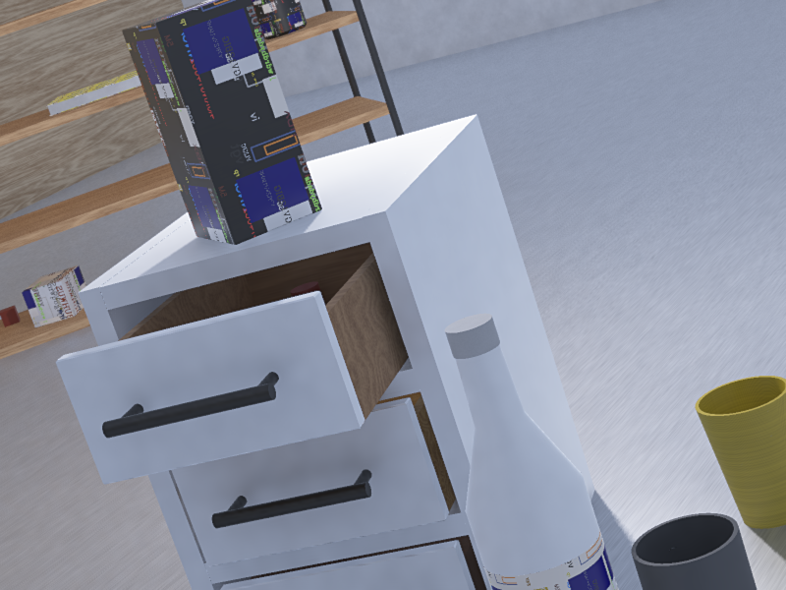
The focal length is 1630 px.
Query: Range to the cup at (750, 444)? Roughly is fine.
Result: Approximately 1.3 meters.
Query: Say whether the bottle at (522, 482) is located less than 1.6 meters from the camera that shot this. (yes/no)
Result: Yes.
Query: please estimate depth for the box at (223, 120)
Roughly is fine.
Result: Approximately 1.2 meters.
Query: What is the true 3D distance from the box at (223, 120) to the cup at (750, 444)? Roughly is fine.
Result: Approximately 0.5 meters.
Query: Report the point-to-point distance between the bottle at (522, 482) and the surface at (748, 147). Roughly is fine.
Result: Approximately 1.7 meters.
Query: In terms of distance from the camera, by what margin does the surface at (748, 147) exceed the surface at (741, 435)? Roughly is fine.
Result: Approximately 1.3 meters.
